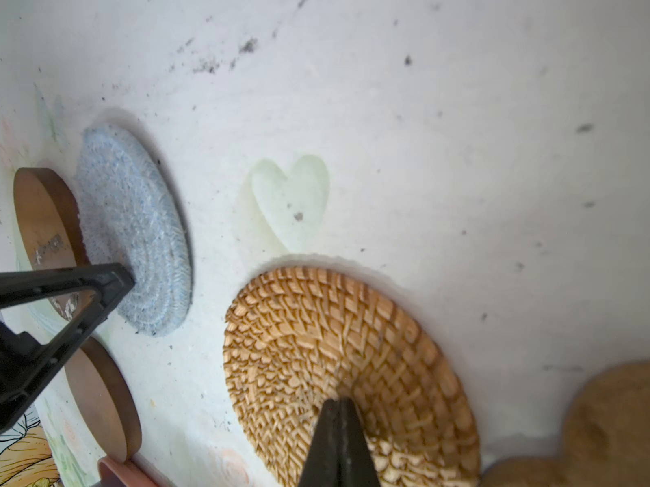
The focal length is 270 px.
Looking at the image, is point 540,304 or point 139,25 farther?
point 139,25

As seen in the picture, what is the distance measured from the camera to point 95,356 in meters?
0.222

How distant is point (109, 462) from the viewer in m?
0.247

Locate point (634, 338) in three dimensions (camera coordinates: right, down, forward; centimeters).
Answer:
(6.5, 1.8, 5.3)

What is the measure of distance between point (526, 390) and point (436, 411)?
0.92 inches

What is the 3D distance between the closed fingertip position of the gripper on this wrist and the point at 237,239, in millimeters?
72

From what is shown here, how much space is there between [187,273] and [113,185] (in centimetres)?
6.5

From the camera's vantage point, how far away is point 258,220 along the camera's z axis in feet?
0.344

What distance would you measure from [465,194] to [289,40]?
0.067 meters

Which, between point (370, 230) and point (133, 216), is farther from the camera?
point (133, 216)

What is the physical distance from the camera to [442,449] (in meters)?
0.075

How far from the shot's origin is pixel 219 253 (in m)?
0.122

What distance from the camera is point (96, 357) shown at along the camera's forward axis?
22.2cm

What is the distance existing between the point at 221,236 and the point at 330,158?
0.061 meters

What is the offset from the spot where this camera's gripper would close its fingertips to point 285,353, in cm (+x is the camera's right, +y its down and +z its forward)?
(-1.8, -1.5, 1.4)

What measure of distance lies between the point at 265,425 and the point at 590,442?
0.367 feet

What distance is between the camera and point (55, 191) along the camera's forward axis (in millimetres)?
191

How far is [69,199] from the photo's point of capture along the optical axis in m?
0.192

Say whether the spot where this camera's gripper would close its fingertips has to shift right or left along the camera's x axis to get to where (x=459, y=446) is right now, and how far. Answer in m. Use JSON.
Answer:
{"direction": "right", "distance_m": 0.035}

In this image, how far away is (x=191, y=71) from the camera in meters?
0.109

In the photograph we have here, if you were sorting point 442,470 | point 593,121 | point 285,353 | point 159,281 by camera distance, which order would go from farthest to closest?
point 159,281, point 285,353, point 442,470, point 593,121

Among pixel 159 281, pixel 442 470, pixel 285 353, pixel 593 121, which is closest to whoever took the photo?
pixel 593 121

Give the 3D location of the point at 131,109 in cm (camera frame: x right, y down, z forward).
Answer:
(-9.1, -5.9, 13.6)

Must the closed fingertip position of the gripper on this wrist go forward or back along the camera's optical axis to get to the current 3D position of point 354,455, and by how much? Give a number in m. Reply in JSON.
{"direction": "back", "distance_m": 0.027}

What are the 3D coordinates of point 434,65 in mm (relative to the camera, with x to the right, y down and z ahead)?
(26, -39, 65)

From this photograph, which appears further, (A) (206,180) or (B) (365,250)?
(A) (206,180)

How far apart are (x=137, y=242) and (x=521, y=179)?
0.165 metres
